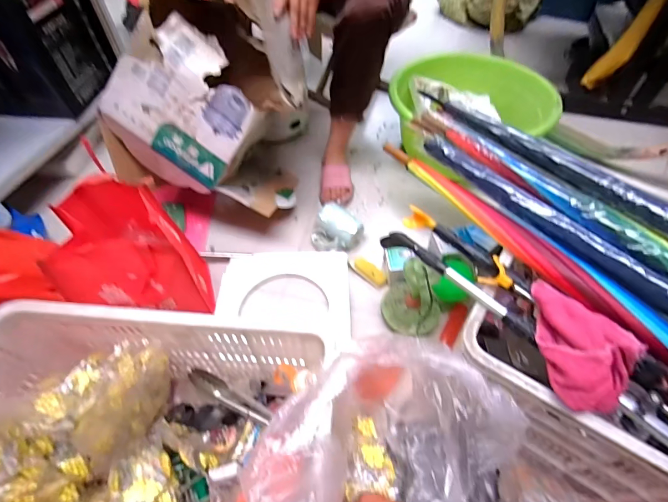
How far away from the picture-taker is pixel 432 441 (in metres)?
0.562

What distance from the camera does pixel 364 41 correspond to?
84.1 centimetres

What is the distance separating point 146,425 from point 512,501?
0.603 meters

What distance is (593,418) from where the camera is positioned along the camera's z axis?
45.9cm

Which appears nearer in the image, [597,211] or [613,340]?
[613,340]

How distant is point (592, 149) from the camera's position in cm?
112.8

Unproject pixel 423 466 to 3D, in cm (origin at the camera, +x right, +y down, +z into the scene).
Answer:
(13.2, 31.7, 54.1)

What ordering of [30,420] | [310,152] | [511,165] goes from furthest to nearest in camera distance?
[310,152] > [511,165] > [30,420]

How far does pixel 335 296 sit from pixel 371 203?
341mm

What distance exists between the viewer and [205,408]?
62.9 cm

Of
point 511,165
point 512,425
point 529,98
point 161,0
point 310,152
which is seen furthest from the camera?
point 310,152

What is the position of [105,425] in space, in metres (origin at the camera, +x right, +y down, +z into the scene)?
(-0.352, 0.269, 0.564)

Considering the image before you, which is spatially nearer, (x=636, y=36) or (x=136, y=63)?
(x=136, y=63)

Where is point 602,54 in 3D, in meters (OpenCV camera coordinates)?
(0.881, -0.644, 1.200)

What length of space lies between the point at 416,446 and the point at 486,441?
12.4 cm

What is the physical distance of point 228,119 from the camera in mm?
796

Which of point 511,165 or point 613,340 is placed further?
point 511,165

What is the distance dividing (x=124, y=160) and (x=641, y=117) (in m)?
1.542

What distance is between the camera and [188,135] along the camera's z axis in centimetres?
82.9

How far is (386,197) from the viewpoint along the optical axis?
1.103 meters

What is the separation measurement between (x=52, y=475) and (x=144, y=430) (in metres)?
0.127

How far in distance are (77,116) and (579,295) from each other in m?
1.359

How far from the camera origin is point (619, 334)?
457mm
